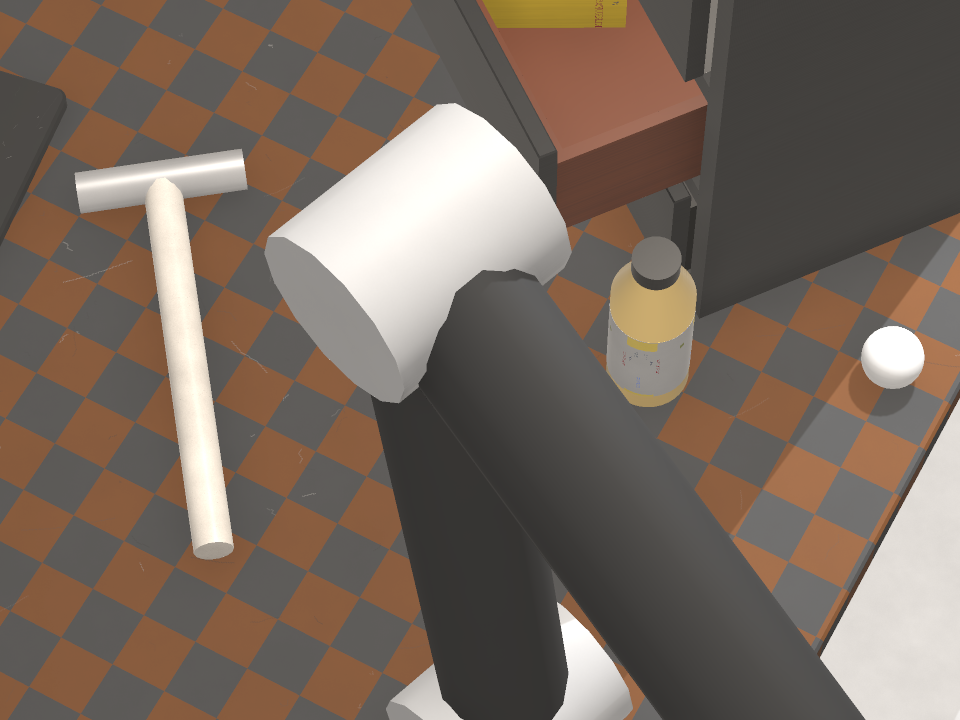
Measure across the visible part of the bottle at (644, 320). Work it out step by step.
Actual size: about 5.2 cm
Edges: (609, 317), (693, 325)
Size in the image = sqrt((693 - 609)^2 + (325 - 317)^2) = 84 px
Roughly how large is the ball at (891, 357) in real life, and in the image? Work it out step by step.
Actual size: about 3.9 cm
Edges: (870, 379), (914, 335)
Size in the image = sqrt((914 - 870)^2 + (379 - 335)^2) = 62 px
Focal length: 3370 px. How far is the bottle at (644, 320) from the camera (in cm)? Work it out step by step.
Depth = focal length * actual size / size in the image = 3370 * 5.2 / 84 = 208.6 cm
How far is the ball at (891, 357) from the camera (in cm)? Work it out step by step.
Depth = focal length * actual size / size in the image = 3370 * 3.9 / 62 = 212.0 cm
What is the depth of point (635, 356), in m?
2.084
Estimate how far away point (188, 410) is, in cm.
211.4
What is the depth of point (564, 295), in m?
2.179
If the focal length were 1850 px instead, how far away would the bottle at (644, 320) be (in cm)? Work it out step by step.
Depth = focal length * actual size / size in the image = 1850 * 5.2 / 84 = 114.5 cm
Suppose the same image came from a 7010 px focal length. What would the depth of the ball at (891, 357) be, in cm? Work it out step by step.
Depth = focal length * actual size / size in the image = 7010 * 3.9 / 62 = 441.0 cm
